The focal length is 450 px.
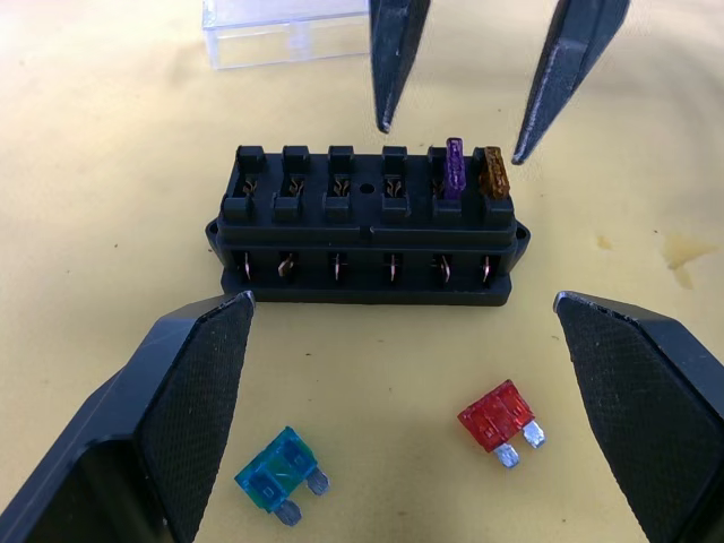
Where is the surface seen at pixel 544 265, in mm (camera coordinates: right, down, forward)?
(67, -1, 161)

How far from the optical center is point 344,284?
15.0 centimetres

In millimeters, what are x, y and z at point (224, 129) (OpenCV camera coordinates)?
(-64, -66, 213)

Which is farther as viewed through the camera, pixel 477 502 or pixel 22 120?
pixel 22 120

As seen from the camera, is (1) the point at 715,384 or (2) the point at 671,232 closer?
(1) the point at 715,384

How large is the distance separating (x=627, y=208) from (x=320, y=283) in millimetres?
124

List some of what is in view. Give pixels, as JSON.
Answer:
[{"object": "clear cover", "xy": [289, 28]}]

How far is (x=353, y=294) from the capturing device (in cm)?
15.0

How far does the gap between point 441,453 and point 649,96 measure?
20.5 cm

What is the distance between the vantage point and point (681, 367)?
0.065 m

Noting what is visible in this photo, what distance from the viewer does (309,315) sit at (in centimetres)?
15.3

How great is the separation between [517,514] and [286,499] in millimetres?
59

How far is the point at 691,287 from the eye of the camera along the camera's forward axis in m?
0.152

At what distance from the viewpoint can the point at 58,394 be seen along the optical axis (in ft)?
0.448

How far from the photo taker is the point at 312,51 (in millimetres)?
249

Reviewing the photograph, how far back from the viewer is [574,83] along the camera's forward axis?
0.372 ft

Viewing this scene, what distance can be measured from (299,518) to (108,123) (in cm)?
20.2
